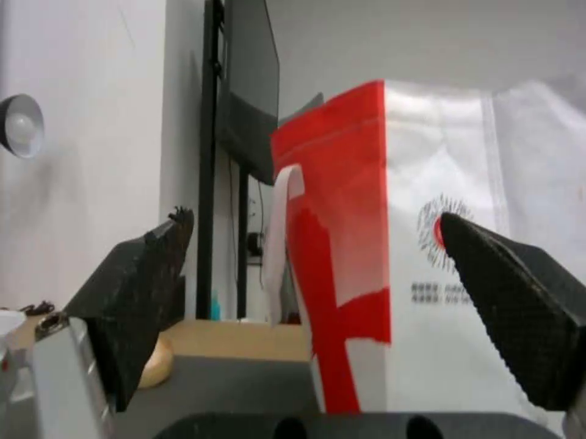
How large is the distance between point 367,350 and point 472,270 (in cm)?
13.9

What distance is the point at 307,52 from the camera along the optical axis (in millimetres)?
2781

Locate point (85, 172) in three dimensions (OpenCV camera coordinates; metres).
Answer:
(-0.649, -0.105, 0.916)

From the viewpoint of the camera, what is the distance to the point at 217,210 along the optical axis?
3.907ft

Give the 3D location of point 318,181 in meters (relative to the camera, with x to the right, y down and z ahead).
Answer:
(0.022, -0.025, 0.274)

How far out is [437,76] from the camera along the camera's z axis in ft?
9.010

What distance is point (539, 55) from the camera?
269.0 centimetres

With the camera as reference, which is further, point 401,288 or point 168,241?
point 401,288

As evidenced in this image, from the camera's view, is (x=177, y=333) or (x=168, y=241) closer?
(x=168, y=241)

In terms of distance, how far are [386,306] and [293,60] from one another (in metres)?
2.811

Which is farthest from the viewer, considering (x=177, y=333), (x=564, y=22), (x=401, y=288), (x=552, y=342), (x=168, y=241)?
(x=564, y=22)

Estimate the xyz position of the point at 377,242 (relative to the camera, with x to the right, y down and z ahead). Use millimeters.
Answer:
(65, 15, 232)

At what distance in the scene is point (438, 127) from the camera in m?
0.245

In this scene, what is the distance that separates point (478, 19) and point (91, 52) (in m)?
3.138

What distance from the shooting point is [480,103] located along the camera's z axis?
25.0cm

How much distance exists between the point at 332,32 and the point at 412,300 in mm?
2919

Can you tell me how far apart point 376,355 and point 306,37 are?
9.493 feet

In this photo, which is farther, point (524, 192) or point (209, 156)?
point (209, 156)

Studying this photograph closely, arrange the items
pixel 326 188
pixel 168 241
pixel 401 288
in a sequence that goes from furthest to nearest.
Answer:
pixel 326 188, pixel 401 288, pixel 168 241

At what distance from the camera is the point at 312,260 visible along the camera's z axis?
27.3cm

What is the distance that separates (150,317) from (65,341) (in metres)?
0.026

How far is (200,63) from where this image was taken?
1.154 metres

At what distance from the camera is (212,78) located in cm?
102.1
